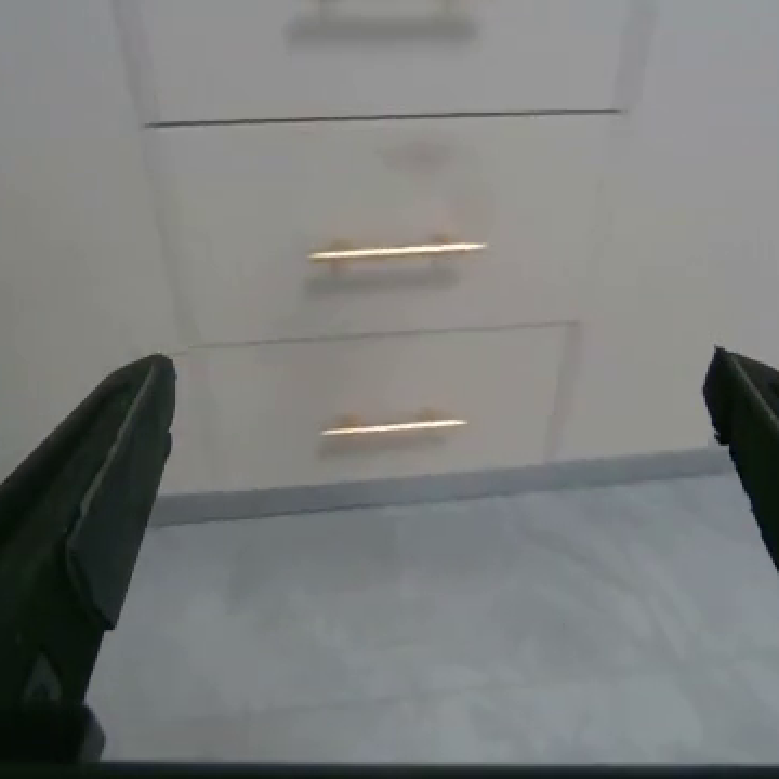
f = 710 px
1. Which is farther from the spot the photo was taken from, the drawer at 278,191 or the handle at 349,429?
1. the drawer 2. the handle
2. the handle
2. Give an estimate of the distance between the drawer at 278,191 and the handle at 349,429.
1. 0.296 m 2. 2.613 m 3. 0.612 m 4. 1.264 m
1. 0.296 m
